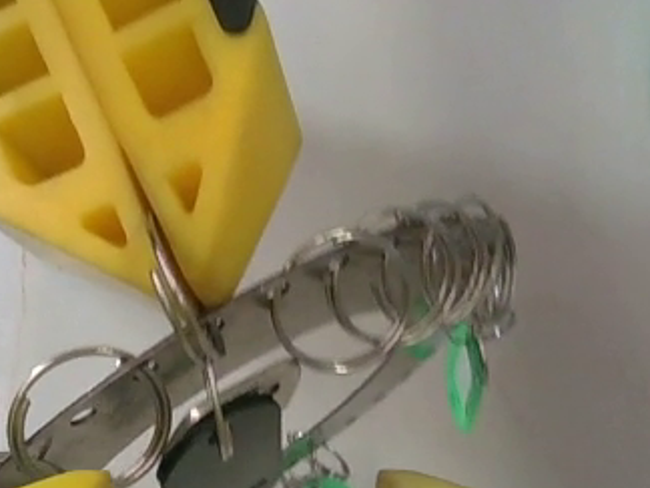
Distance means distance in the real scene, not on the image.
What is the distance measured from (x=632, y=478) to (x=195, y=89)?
0.26 m

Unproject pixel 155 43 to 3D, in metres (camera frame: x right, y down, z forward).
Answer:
(-0.023, -0.027, 0.102)

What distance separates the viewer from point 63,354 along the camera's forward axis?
0.31 metres

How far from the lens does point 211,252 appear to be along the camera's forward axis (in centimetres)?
10.2

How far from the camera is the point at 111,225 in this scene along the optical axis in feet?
0.34

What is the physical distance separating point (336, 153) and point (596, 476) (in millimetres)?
175

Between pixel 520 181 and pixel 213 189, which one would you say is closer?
pixel 213 189

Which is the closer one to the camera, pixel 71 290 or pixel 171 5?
pixel 171 5

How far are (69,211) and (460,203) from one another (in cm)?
27.9

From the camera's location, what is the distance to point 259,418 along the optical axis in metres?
0.12

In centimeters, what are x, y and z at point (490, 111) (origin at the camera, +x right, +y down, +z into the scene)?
(8.0, -6.5, 39.4)

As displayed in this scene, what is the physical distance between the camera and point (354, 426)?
306 millimetres

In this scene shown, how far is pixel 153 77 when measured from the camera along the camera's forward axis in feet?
0.34

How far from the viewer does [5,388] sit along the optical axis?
304 millimetres

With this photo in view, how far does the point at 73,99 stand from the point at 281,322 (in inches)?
1.64

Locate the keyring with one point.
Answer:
(123, 414)

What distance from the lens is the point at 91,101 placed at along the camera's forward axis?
0.330ft

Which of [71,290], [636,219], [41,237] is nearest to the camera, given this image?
[41,237]

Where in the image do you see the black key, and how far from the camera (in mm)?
(215, 474), 119 mm
